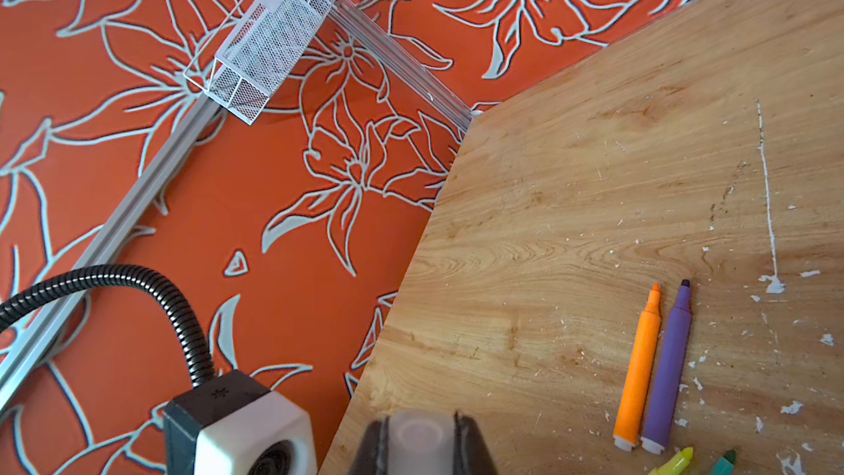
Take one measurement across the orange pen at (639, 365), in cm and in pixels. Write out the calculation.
Actual size ≈ 12.4 cm
Edge pixels: (623, 449), (655, 284)
Size in the image = √((655 - 623)² + (449 - 284)²) = 168 px
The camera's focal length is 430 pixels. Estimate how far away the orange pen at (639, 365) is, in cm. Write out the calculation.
Distance = focal length × actual size / size in the image = 430 × 12.4 / 168 = 31.7 cm
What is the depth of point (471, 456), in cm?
8.3
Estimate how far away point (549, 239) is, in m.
0.51
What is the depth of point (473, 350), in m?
0.52
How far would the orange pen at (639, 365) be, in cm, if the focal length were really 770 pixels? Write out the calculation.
Distance = focal length × actual size / size in the image = 770 × 12.4 / 168 = 56.8 cm
